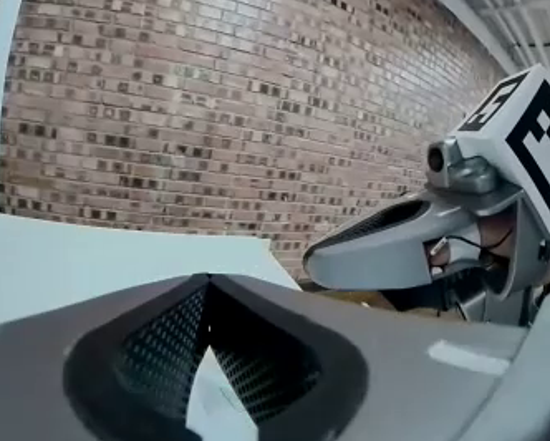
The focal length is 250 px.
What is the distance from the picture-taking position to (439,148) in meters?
0.162

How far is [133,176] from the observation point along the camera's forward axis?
0.992 meters

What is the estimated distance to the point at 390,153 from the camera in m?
1.708

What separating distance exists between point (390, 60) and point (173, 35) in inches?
54.57

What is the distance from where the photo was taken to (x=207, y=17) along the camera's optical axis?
0.845 meters

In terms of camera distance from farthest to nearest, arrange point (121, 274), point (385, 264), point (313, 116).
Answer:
1. point (313, 116)
2. point (121, 274)
3. point (385, 264)

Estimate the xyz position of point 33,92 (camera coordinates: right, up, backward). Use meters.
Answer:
(-0.982, 0.485, -0.628)

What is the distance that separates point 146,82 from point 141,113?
0.467ft

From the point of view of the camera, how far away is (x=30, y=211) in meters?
0.822

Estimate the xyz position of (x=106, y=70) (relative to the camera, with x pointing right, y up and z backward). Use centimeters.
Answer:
(-68.1, 60.2, -74.6)

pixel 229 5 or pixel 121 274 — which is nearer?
pixel 121 274

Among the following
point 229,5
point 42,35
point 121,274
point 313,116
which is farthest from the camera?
point 313,116

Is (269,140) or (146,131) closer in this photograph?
(146,131)

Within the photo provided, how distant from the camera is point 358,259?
0.486ft

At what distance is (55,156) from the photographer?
78.8 centimetres

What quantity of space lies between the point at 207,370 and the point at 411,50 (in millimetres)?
2101

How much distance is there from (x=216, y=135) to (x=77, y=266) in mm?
913

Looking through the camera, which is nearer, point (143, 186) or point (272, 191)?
point (143, 186)

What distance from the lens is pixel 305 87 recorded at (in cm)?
121.2

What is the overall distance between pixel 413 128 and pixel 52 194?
230.3cm

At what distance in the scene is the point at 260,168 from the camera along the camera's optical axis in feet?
4.185

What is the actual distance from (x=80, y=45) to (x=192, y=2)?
0.544m

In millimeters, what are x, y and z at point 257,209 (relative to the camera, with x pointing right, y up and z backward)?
(-91, 56, -1369)
